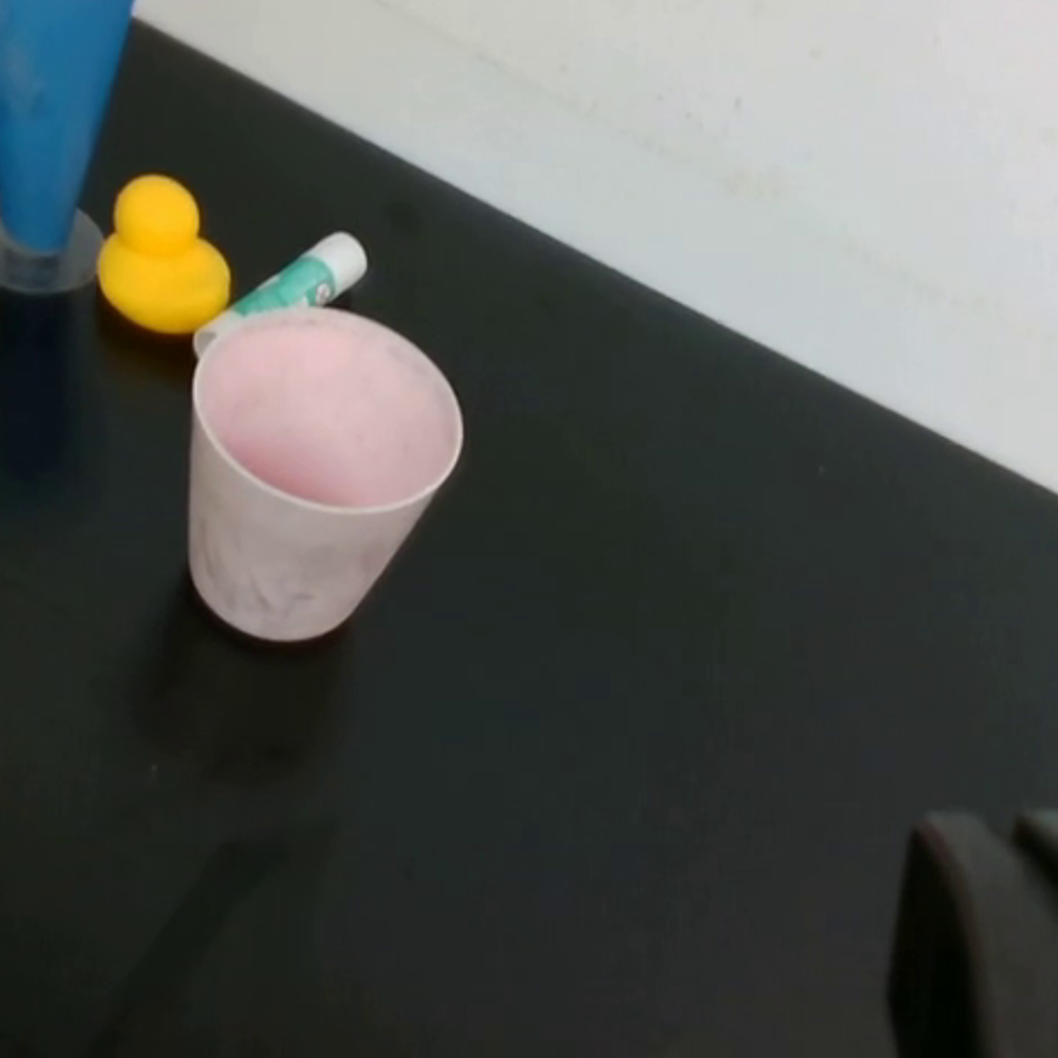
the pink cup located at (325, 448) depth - 18 in.
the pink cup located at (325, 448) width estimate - 3 in.
